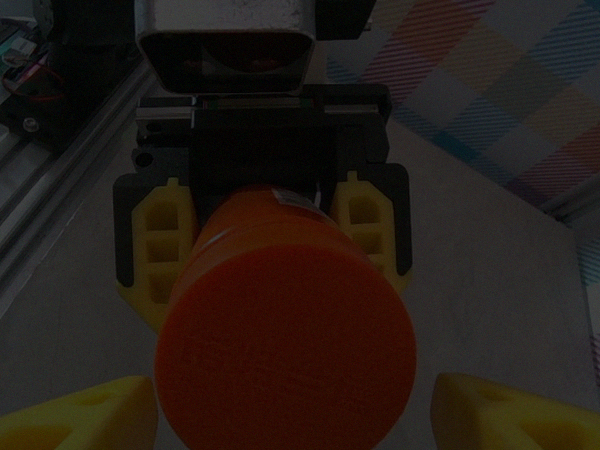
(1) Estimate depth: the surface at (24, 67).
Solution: 42.7 centimetres
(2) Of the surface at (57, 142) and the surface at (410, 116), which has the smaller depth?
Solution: the surface at (57, 142)
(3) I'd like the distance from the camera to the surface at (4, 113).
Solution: 40.4 centimetres
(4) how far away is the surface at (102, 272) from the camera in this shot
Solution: 38.5 centimetres
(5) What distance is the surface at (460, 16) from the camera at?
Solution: 62.6 centimetres
